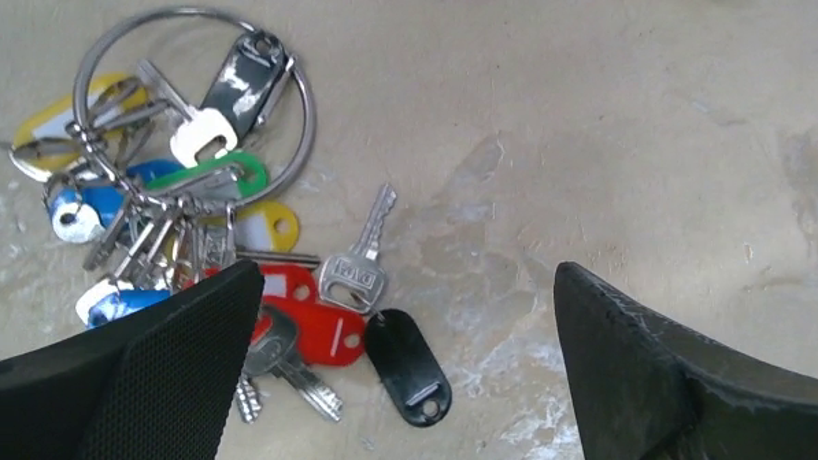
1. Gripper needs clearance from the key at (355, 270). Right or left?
Right.
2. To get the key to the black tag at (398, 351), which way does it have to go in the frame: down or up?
Down.
